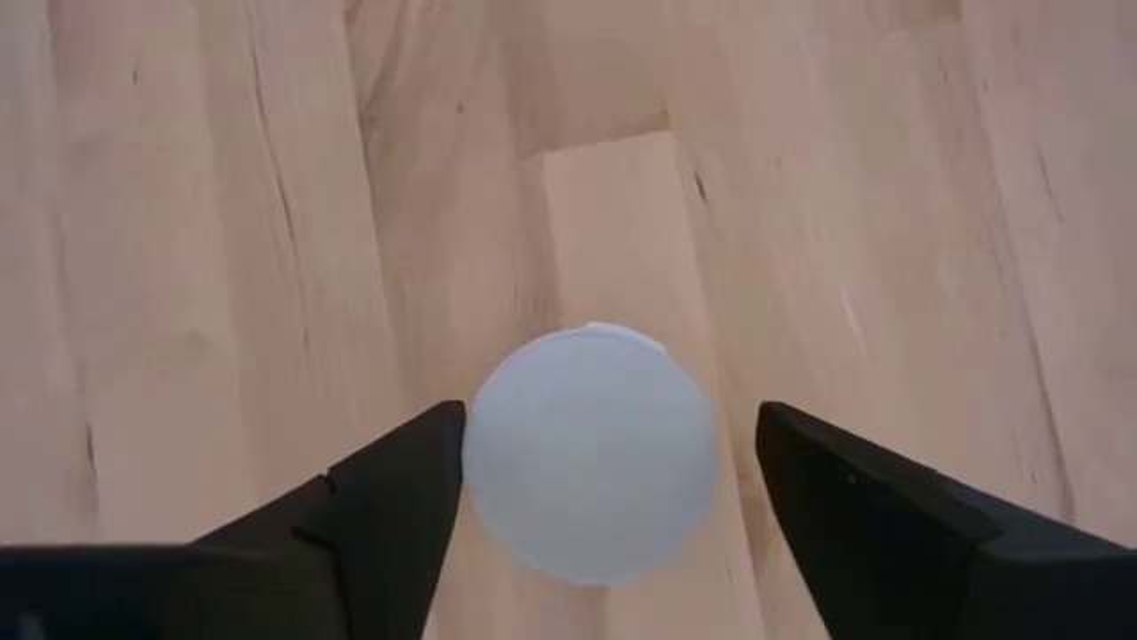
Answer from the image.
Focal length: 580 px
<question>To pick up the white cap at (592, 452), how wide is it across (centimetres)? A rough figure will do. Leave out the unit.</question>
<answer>4</answer>
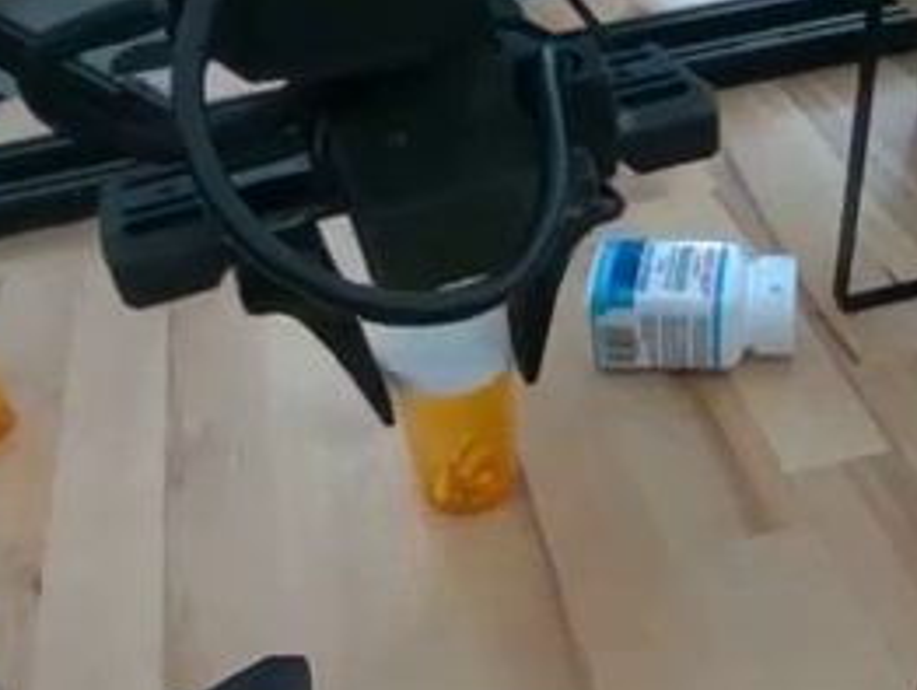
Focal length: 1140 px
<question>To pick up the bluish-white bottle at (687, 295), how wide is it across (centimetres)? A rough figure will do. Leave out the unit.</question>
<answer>5</answer>
